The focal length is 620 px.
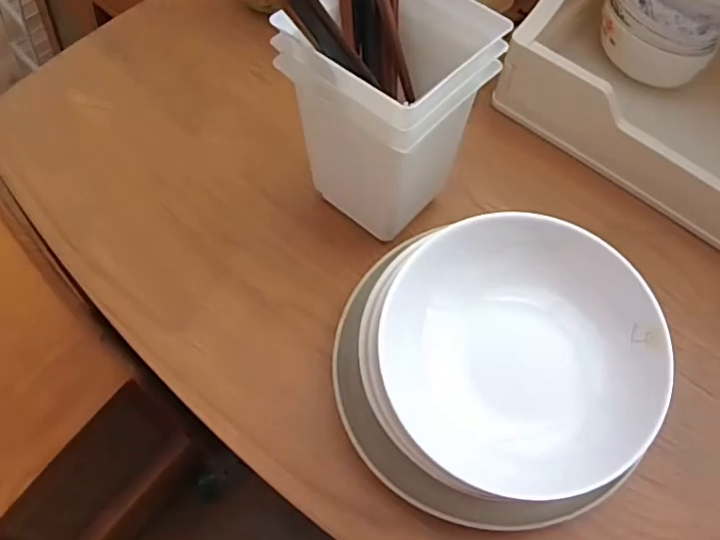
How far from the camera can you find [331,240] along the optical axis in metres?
0.427

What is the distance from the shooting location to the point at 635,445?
263 mm

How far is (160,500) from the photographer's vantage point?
918 mm

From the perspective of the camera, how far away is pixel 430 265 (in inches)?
11.69

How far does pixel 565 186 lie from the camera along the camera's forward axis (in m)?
0.448

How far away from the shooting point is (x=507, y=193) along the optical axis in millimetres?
447

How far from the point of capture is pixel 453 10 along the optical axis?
32.9 cm

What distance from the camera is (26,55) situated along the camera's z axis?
52.83 inches

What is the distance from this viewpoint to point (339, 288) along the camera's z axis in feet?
1.345
